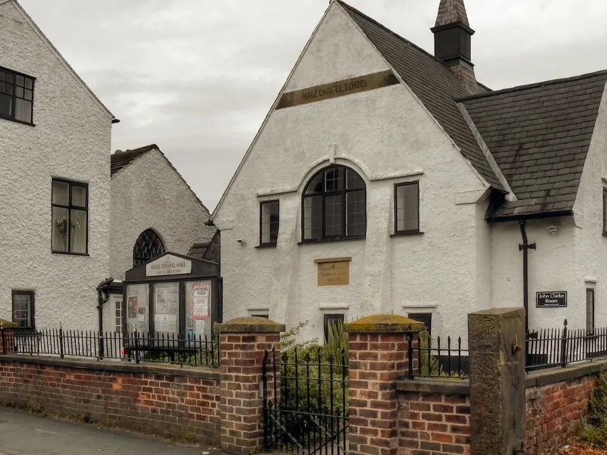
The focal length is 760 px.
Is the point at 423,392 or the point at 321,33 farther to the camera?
the point at 321,33

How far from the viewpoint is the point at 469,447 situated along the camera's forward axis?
7379mm

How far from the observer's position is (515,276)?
1575 cm

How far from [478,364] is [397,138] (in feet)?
33.2

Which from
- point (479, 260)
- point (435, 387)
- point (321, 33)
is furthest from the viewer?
point (321, 33)

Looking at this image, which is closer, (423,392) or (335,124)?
(423,392)

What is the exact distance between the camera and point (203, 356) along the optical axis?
13166mm

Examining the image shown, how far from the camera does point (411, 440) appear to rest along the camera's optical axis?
784 cm

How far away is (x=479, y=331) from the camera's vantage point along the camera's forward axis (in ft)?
24.2

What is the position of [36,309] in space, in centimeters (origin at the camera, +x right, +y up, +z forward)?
(-610, -190, 1786)

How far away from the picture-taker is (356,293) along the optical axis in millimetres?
17140

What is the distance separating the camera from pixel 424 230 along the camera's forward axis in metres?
16.2

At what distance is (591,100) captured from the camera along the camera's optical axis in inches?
653

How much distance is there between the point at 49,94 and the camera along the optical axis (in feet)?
60.9

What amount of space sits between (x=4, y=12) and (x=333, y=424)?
43.0 ft

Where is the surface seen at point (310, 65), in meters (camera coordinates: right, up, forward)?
(0.17, 3.98, 18.70)

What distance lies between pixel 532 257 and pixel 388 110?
4.60 metres

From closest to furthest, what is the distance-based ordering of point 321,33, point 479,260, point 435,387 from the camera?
point 435,387
point 479,260
point 321,33

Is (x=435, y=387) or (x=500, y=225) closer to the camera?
(x=435, y=387)

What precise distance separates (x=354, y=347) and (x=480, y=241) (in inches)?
314

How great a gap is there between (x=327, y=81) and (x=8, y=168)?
24.8ft

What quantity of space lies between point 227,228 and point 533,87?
27.7 ft

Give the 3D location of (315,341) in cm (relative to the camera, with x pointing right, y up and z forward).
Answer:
(27, -247, 1640)
